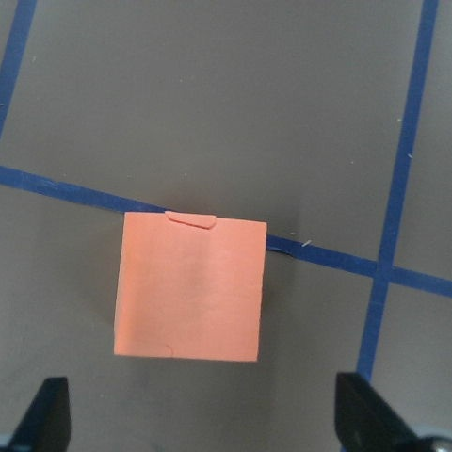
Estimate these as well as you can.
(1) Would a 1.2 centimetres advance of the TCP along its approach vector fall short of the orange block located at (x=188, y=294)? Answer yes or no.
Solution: yes
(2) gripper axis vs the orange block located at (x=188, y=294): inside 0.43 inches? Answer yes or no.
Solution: no
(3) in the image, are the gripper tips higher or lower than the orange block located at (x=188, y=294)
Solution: lower
